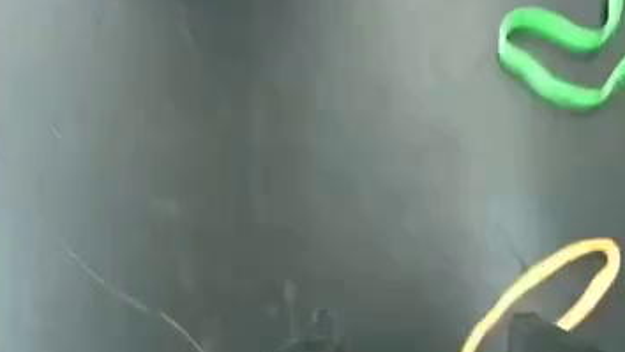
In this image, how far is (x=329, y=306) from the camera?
18.6 centimetres

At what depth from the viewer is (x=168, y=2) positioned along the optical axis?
0.23 meters

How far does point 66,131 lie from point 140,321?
77 mm

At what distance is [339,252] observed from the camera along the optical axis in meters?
0.19

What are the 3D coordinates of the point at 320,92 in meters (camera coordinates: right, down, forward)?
(0.003, -0.029, 0.206)

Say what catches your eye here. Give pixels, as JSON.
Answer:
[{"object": "orange rubber band", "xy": [519, 287]}, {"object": "green band", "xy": [595, 32]}]

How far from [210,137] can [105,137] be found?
4.0cm

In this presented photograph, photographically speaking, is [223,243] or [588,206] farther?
[223,243]

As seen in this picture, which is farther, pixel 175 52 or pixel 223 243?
pixel 175 52

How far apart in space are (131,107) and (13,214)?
0.06 m

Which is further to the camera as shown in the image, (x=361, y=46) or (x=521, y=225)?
(x=361, y=46)

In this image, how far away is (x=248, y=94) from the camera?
21.2 centimetres

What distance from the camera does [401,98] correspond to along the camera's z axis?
0.20 metres

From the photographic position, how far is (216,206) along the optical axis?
204 mm

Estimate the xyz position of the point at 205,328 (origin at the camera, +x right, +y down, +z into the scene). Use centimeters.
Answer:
(-3.6, 5.1, 19.3)

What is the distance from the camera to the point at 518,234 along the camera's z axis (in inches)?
7.03

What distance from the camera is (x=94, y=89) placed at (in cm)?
22.6

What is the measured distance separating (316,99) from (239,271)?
6.5 cm
